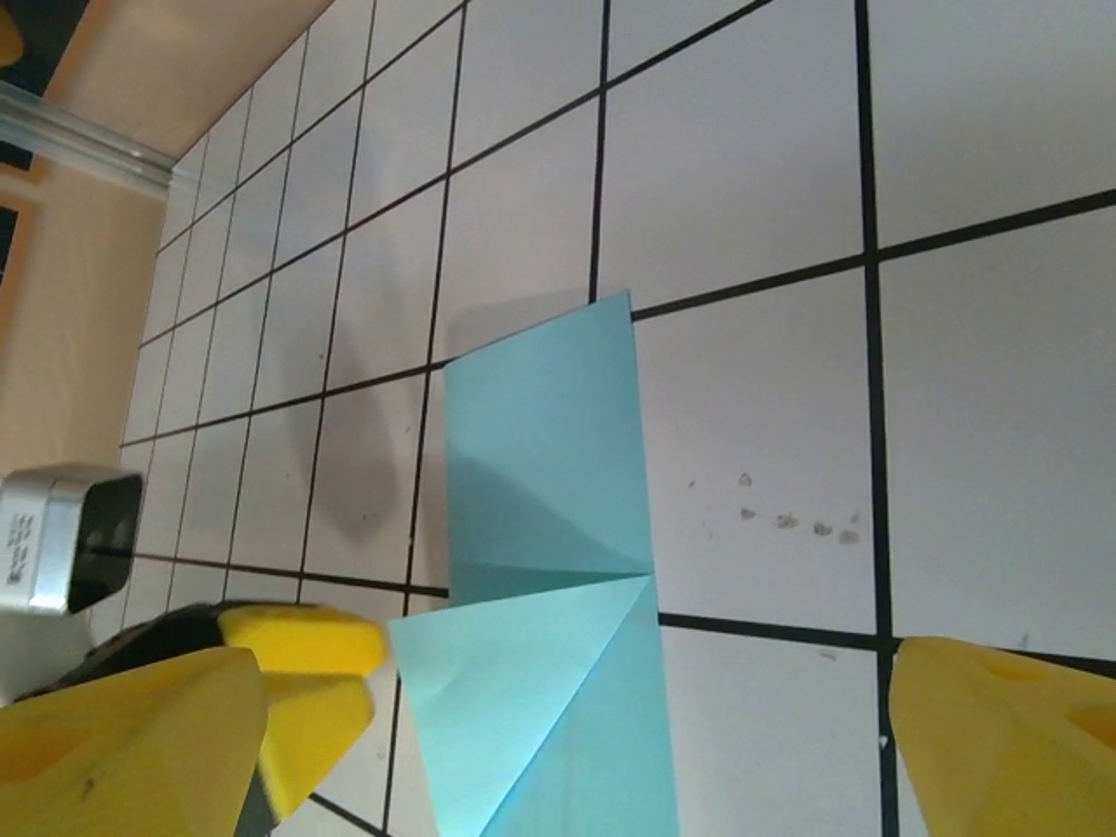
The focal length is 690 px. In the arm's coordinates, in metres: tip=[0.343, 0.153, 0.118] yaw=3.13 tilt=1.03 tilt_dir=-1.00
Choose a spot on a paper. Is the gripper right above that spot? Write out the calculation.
Paper: pixel (532, 680)
Where the gripper would land: (869, 668)
Offset right in the picture: about -0.109 m
Offset up in the picture: about -0.002 m
Picture right, in the arm's axes = (cos(yaw), sin(yaw)) = (cos(3.13), sin(3.13)) = (-1.000, 0.012)
Picture up, in the arm's axes = (-sin(yaw), cos(yaw)) = (-0.012, -1.000)
Move = offset right * picture right + offset up * picture up = -0.109 * (-1.000, 0.012) + (-0.002) * (-0.012, -1.000) = (0.109, 0.001) m
Target = tip + move = (0.343, 0.153) + (0.109, 0.001) = (0.452, 0.154) m
Length of the move = sqrt(0.109^2 + 0.001^2) = 0.109 m
Lined up (within 0.02 m)? 0.109 >= 0.02, so no
